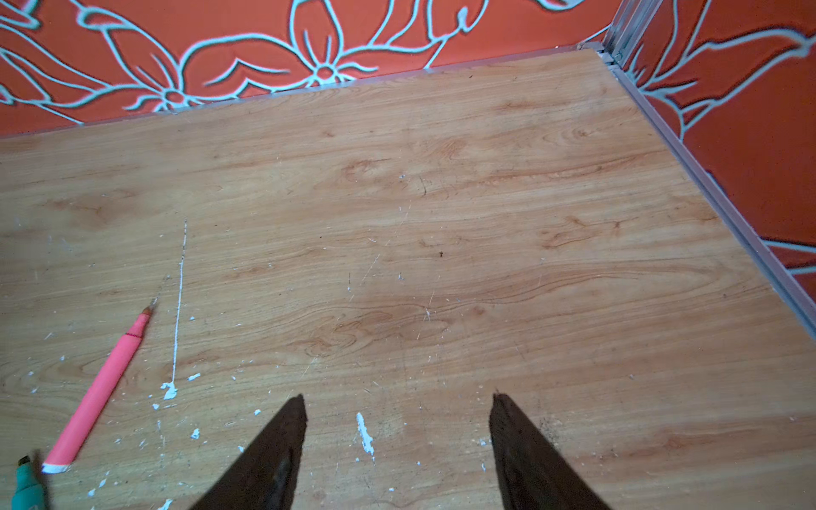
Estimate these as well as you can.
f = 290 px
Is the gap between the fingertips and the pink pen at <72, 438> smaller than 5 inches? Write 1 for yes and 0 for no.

0

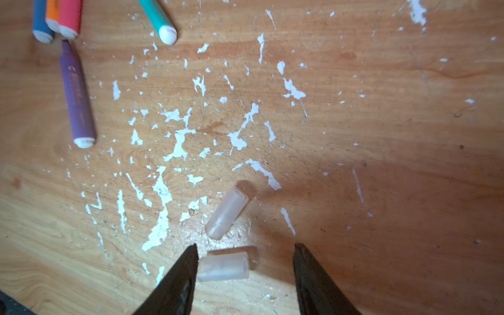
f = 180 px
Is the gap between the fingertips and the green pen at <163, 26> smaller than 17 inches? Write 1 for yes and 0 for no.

1

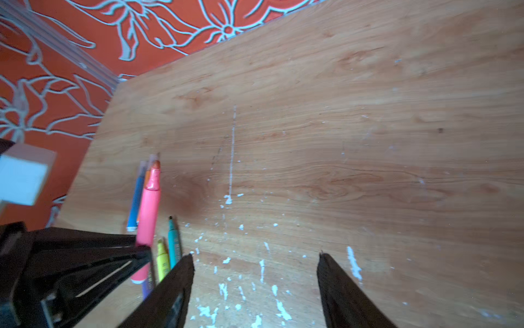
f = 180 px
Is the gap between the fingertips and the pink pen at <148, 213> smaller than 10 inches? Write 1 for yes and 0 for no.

1

